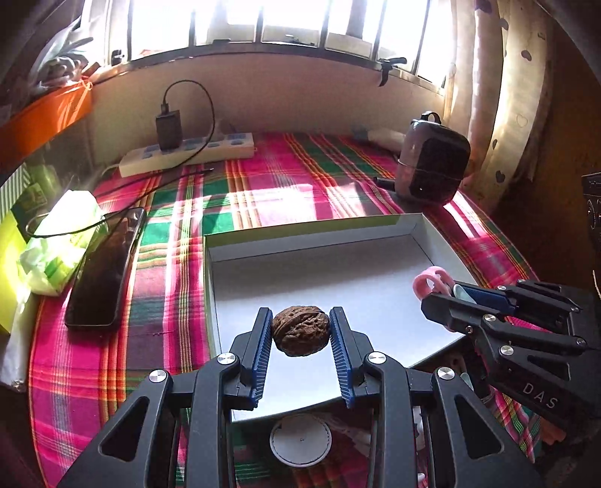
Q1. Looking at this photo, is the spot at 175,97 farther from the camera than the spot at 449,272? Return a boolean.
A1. true

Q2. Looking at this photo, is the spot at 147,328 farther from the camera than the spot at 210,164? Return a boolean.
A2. false

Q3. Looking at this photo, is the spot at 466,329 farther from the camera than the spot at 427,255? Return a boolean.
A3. false

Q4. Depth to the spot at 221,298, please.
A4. 18.3 cm

